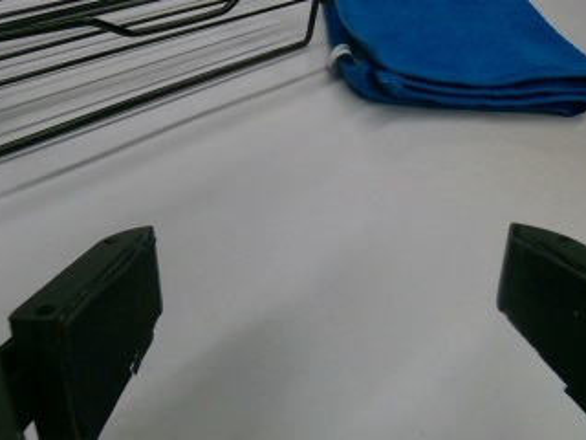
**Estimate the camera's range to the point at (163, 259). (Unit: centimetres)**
The point at (163, 259) sits about 15.8 centimetres away.

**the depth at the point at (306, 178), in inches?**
Somewhere near 7.5 inches.

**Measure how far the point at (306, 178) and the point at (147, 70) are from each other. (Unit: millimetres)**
Somewhere around 120 millimetres.

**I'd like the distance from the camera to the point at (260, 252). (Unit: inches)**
About 6.5 inches from the camera.

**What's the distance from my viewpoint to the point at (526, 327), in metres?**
Somewhere near 0.087 metres.

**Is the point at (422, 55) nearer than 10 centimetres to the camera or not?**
no

